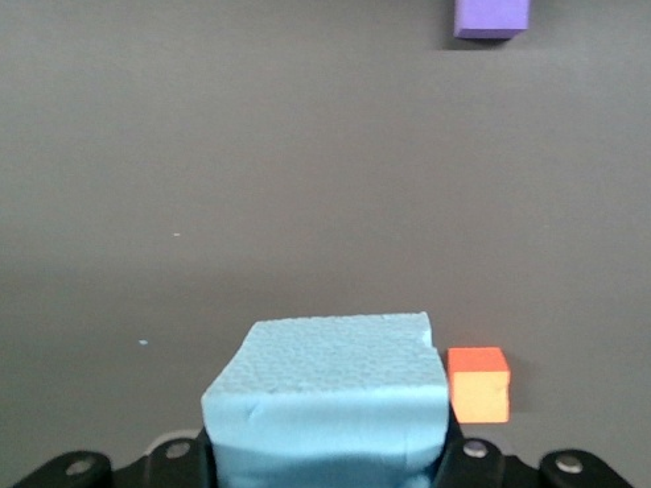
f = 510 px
the point at (66, 377) distance from viewpoint (cm):
69
depth to the point at (246, 480) (cm):
12
estimated depth of the point at (204, 321) (cm):
64
lens-to-point at (161, 69) distance (cm):
58
distance from camera to the point at (4, 83) (cm):
61
straight-line distance the point at (528, 274) to the point at (161, 69) (cm):
47
depth of the point at (564, 292) (cm):
57
